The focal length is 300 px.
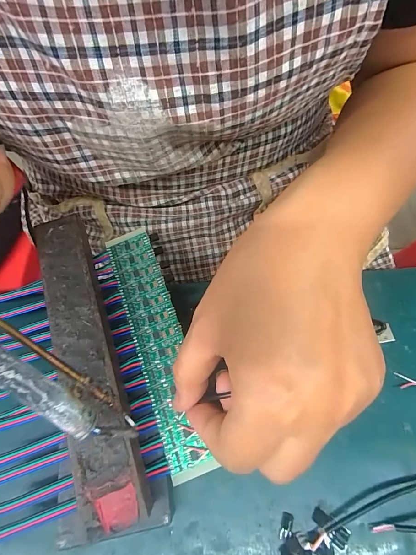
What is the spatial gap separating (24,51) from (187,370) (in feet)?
0.549

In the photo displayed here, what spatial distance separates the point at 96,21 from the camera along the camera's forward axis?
4.91 inches

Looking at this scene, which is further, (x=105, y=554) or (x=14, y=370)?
(x=105, y=554)

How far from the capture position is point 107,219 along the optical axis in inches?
10.22

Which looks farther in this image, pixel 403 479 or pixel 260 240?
pixel 403 479

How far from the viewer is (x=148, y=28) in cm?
12.7

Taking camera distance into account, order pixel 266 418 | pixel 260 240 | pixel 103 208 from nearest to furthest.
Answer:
pixel 266 418 → pixel 260 240 → pixel 103 208

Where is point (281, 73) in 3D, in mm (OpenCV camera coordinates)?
(35, -97, 143)

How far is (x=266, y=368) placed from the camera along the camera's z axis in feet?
0.367

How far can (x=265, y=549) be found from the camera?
0.170 metres

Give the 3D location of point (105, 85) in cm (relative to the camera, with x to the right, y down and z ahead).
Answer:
(-4.7, -8.8, 13.7)

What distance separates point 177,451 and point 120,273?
0.395 feet

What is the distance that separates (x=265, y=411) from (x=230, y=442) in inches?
1.04

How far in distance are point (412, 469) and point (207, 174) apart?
23.5cm

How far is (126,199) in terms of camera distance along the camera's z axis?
0.250 metres

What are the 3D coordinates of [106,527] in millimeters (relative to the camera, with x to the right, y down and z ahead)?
(-48, 118, 145)

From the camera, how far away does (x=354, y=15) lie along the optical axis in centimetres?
13.3

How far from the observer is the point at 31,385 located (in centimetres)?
12.7

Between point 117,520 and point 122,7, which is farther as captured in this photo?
point 117,520

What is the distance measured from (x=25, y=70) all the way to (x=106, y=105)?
4.0cm

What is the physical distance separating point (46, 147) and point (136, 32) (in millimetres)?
87

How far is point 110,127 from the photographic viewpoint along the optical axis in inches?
6.28

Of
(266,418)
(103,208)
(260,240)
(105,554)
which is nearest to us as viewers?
(266,418)
